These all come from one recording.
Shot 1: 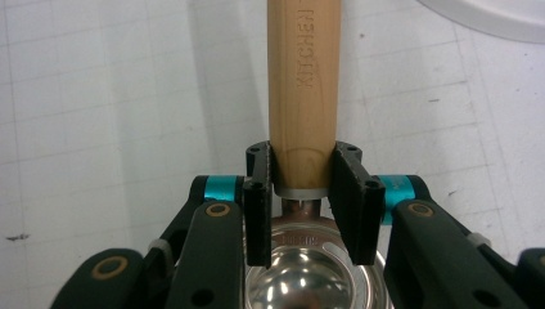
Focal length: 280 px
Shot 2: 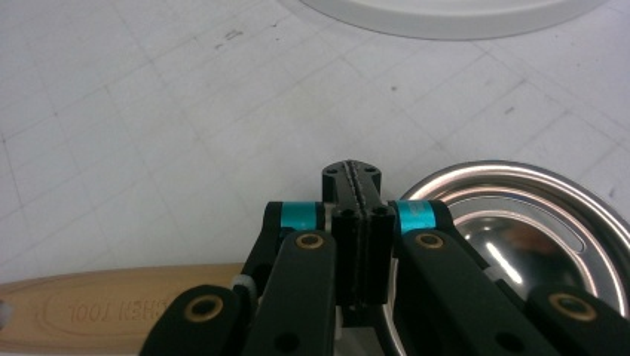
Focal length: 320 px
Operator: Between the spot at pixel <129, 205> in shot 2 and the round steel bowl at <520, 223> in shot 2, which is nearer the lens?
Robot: round steel bowl at <520, 223> in shot 2
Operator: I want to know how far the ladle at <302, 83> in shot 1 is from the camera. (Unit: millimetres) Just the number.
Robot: 88
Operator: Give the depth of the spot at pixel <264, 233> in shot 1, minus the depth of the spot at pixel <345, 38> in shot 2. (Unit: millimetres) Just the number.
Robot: -75
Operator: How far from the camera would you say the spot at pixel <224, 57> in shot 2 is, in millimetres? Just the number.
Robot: 149
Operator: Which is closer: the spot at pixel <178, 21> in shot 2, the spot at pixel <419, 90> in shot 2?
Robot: spot at pixel <419, 90> in shot 2
